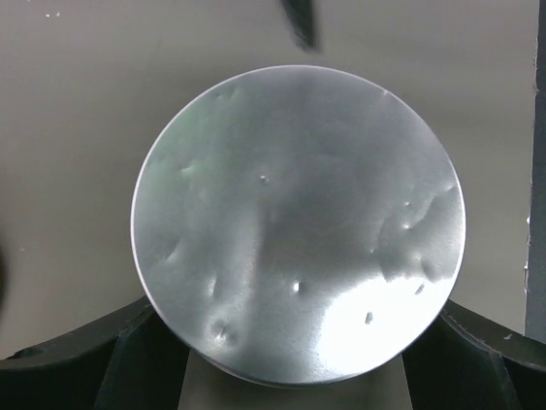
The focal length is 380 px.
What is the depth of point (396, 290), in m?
0.087
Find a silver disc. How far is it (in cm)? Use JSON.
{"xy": [299, 221], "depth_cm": 9.1}
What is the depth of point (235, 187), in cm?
9.3
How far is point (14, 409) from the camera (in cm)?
5.4
